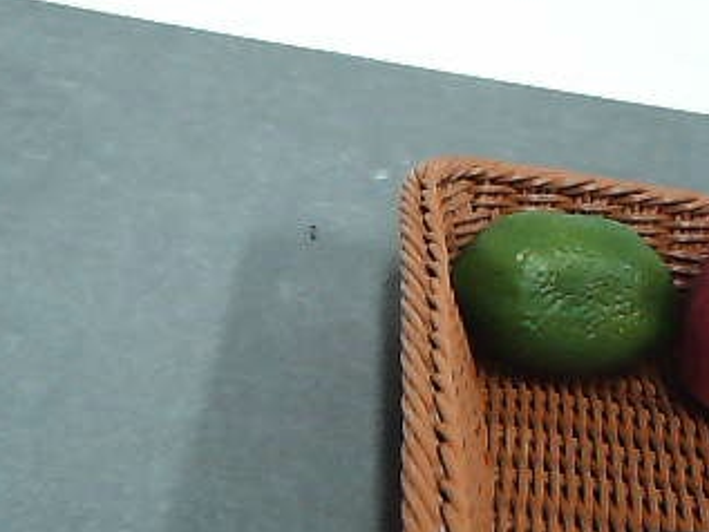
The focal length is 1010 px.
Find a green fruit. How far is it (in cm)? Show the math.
Pixel: (562, 291)
Opposite edges: (563, 213), (563, 372)
Size in pixels = 372 - 213 = 159 px
Real size ~ 5.5 cm
Depth = focal length * real size / size in pixels = 1010 * 5.5 / 159 = 34.9 cm
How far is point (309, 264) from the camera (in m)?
0.44
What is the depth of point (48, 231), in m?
0.44
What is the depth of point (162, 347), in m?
0.37
